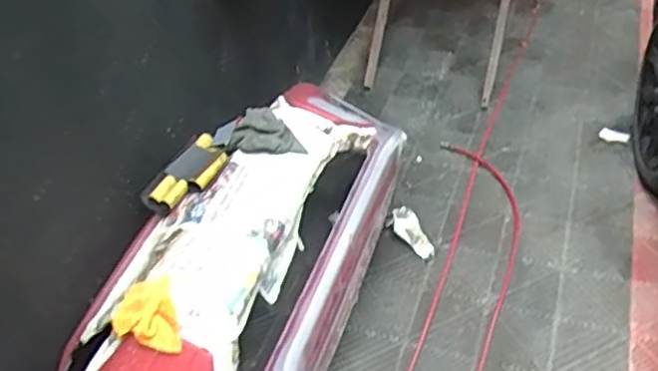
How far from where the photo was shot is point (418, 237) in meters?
1.973

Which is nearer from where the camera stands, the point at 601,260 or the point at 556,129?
the point at 601,260

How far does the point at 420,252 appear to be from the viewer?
193.6 cm

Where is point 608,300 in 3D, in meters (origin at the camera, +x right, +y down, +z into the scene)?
(0.796, 0.328, 1.737)

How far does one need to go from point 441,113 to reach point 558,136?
0.467m

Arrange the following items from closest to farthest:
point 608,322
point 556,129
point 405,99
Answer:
point 608,322
point 556,129
point 405,99

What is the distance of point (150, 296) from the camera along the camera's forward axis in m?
1.313

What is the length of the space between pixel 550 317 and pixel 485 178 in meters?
0.586

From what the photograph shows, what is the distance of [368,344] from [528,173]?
0.870 m

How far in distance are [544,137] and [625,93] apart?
1.498 ft

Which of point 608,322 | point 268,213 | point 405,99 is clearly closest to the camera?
point 268,213

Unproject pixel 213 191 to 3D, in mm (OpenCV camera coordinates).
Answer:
(-289, 16, 1531)

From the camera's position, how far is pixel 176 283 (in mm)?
1347

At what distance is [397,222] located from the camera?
1995mm

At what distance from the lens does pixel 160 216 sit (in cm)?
158.1

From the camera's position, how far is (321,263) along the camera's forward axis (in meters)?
1.391

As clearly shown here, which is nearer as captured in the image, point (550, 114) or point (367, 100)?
point (550, 114)

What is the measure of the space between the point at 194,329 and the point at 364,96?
1.540 meters

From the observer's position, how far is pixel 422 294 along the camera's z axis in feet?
6.011

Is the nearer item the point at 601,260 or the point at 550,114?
the point at 601,260

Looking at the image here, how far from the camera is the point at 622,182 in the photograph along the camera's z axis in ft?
6.712

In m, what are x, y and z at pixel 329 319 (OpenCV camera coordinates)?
(0.001, 0.299, 1.362)

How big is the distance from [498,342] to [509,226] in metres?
0.445
